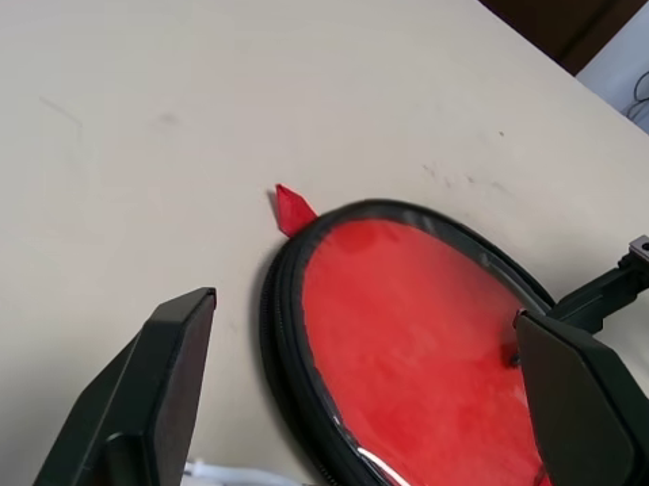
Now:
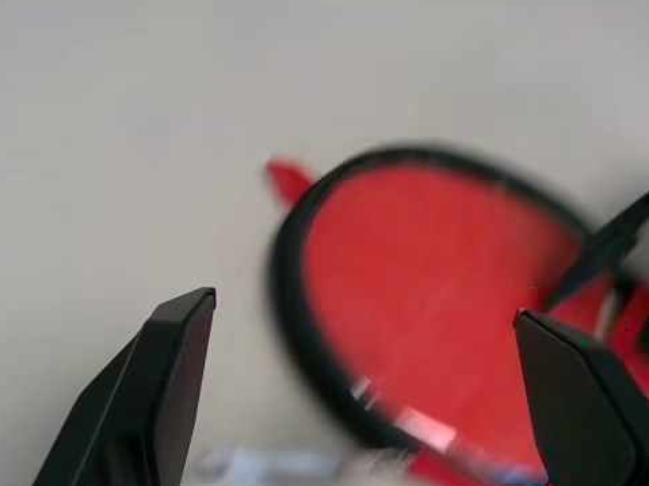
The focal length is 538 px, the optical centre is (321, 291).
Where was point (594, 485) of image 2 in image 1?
on the gripper
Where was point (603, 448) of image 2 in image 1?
on the gripper
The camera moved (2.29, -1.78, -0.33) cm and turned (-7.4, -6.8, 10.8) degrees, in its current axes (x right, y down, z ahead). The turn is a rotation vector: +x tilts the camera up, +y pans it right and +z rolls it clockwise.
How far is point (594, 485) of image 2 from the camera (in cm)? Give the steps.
In image 1: it moves with the camera, so can't triangulate
Depth ≈ 8.9 cm
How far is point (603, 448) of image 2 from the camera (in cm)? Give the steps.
In image 1: it moves with the camera, so can't triangulate
Depth ≈ 8.7 cm
